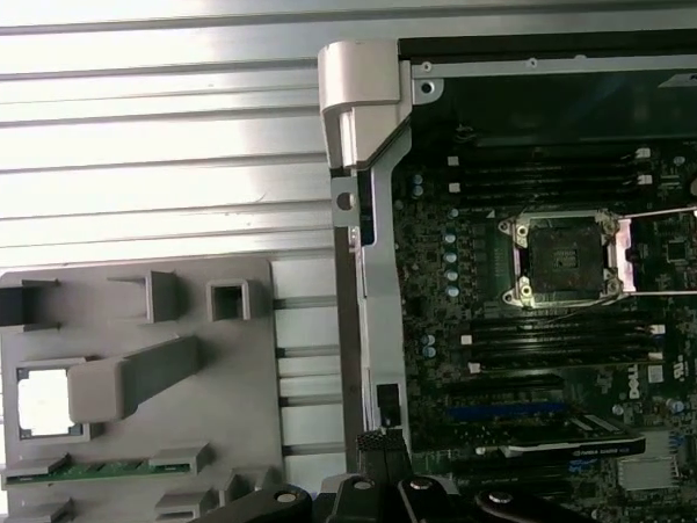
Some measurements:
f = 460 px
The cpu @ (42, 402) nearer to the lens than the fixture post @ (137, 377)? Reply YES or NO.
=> NO
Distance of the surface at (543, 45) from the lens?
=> 21.4 centimeters
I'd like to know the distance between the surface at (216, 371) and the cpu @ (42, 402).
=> 13.2 centimeters
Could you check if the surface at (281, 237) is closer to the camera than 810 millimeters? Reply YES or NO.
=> YES
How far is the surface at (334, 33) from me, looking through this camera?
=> 39.0 centimeters
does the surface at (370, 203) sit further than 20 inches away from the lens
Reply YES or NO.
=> NO
